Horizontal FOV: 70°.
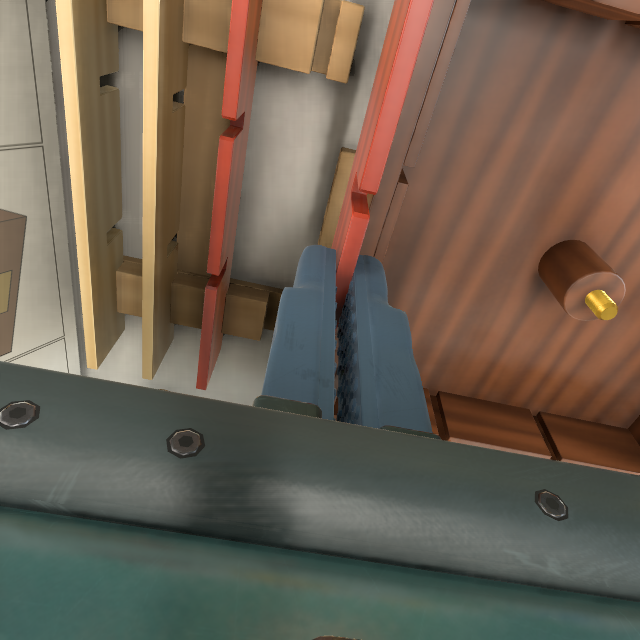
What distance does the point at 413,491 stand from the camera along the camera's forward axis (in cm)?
6.0

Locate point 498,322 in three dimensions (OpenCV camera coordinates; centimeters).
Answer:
(9.0, 0.1, 23.1)

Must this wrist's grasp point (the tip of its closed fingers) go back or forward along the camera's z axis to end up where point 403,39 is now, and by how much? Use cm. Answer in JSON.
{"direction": "back", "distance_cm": 5.1}

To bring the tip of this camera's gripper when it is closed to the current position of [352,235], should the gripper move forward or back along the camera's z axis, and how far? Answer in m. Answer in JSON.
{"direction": "back", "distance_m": 0.024}

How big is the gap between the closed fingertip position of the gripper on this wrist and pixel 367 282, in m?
0.023

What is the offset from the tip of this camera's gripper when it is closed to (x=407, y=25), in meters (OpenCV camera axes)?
(0.013, -0.050, -0.052)

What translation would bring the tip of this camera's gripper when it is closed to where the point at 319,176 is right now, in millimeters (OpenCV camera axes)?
(-6, -49, 50)

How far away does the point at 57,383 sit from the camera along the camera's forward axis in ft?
0.204

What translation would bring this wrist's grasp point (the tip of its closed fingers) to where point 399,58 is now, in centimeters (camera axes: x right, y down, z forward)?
(1.2, -4.5, -4.9)

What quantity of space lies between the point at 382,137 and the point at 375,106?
0.013m

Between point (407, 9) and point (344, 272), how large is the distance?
0.213 feet

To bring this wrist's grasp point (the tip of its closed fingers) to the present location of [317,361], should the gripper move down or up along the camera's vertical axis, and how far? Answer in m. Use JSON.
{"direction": "down", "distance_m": 0.023}

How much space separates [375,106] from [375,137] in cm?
1.3

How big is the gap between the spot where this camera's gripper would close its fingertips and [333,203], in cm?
6.2

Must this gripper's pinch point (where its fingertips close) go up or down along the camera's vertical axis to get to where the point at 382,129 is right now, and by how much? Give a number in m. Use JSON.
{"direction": "up", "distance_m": 0.032}

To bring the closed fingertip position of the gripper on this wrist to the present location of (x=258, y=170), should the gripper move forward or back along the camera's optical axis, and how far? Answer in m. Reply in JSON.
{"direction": "forward", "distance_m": 0.050}

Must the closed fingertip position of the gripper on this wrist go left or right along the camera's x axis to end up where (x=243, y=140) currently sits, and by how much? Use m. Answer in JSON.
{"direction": "left", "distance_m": 0.036}

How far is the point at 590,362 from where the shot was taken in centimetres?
24.3

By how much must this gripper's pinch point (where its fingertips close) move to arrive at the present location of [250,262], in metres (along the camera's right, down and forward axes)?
(-0.040, -0.014, 0.075)

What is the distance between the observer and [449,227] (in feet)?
0.670
